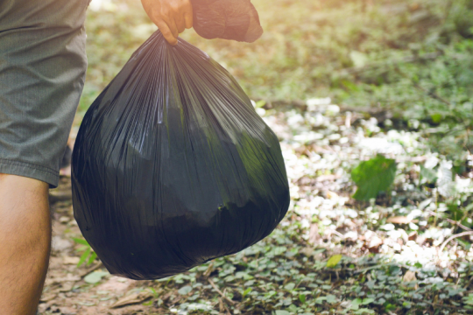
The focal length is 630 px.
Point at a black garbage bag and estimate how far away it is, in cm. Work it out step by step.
Location: (173, 165)
Edges: (166, 276), (182, 39)
Apparent size = sqrt((182 - 166)^2 + (276 - 39)^2) = 238 px
Real size: about 46.9 cm
Distance = focal length * real size / apparent size = 630 * 46.9 / 238 = 124.1 cm
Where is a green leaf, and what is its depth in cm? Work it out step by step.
Location: (373, 177)
Edges: (352, 196), (393, 159)
Apparent size = sqrt((393 - 352)^2 + (196 - 159)^2) = 55 px
Real size: about 15.7 cm
Distance = focal length * real size / apparent size = 630 * 15.7 / 55 = 179.8 cm
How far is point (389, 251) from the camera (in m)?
1.570
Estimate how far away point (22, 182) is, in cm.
119.2
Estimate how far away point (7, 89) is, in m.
1.199
